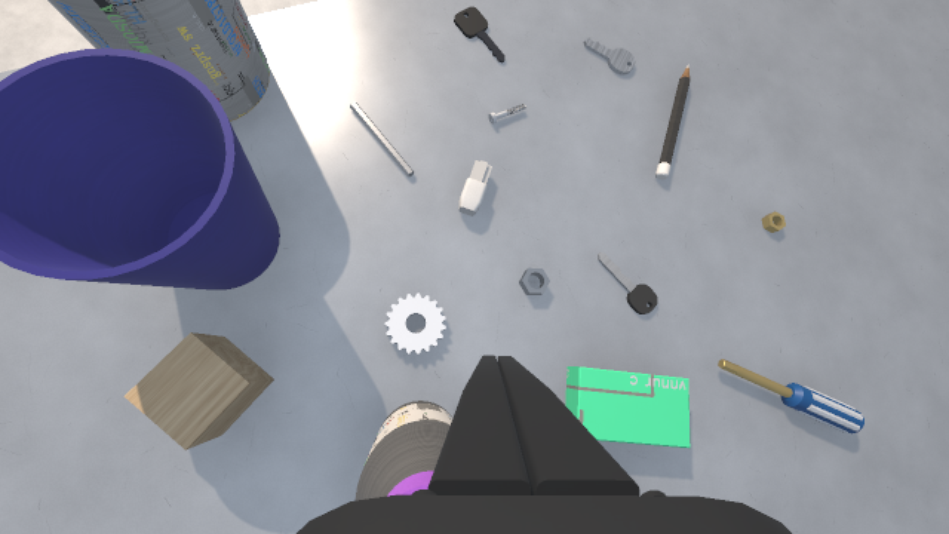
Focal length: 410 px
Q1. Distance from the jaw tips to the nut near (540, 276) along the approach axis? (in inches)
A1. 3.8 in

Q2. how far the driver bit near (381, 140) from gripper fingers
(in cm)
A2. 17.0 cm

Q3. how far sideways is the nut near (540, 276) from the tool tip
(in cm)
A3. 3.4 cm to the right

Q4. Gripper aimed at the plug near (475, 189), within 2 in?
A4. nope

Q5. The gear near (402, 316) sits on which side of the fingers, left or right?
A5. left

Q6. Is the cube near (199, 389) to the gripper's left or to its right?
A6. left

